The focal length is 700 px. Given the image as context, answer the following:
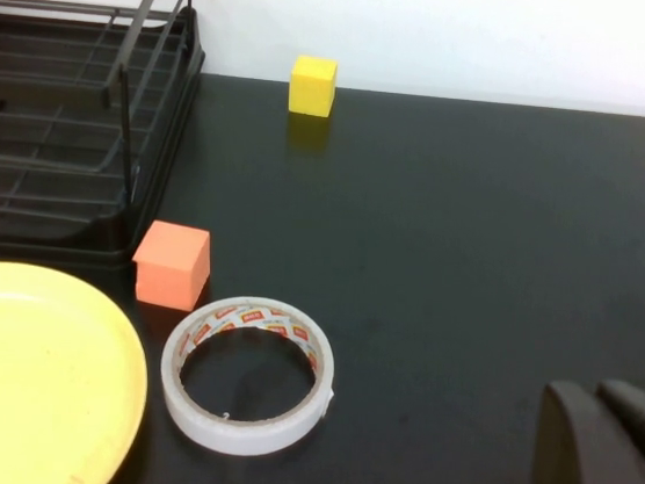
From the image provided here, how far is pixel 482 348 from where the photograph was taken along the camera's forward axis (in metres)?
0.455

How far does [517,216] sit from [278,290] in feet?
0.699

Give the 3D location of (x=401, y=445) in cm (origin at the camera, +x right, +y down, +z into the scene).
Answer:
(4.4, 11.4, 39.5)

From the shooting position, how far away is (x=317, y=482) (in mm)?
372

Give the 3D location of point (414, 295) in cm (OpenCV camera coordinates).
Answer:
(6.3, 3.7, 48.2)

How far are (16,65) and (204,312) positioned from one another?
32.3 centimetres

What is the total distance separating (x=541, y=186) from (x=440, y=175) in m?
0.086

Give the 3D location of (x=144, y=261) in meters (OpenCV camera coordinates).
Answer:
(-0.108, 0.012, 0.424)

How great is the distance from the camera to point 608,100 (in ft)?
2.280

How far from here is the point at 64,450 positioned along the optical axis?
1.186 feet

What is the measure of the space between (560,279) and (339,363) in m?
0.189

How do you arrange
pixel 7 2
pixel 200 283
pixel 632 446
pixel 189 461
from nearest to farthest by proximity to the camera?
pixel 632 446
pixel 189 461
pixel 200 283
pixel 7 2

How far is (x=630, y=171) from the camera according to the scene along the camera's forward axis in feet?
2.075

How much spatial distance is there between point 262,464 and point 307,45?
420 mm

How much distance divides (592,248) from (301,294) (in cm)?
23.6

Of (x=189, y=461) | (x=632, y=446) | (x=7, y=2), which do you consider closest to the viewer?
(x=632, y=446)

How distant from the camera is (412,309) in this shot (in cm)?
47.3

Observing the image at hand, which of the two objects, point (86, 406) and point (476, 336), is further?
point (476, 336)

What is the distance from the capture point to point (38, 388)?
38.7cm

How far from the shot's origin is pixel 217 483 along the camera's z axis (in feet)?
1.193

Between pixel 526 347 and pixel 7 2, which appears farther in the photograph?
pixel 7 2

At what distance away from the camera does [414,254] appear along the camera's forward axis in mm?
513

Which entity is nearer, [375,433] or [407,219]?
[375,433]
